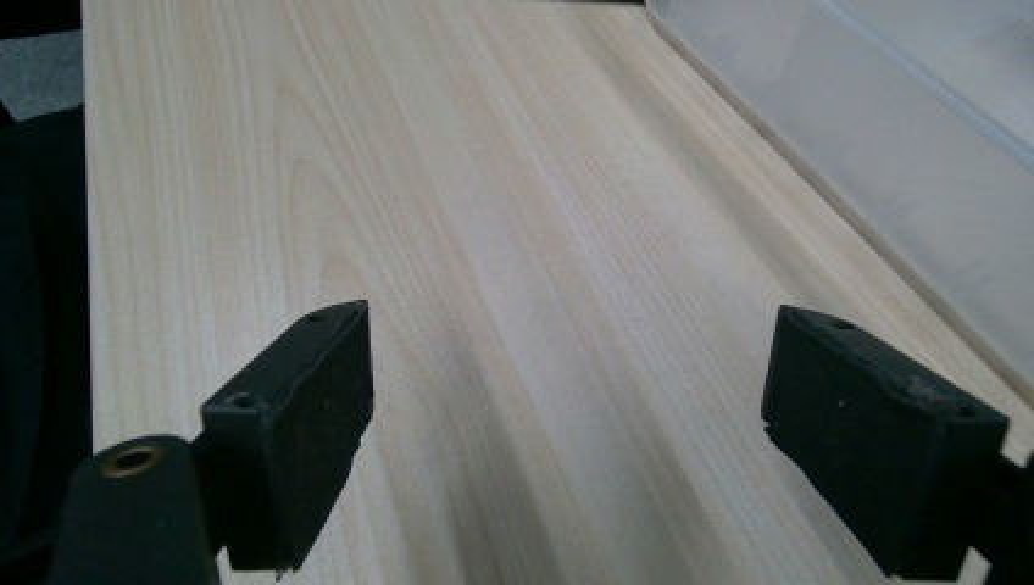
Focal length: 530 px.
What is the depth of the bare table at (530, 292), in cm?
15.3
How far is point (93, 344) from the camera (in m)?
0.15
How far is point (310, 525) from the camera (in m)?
0.07
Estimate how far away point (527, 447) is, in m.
0.13
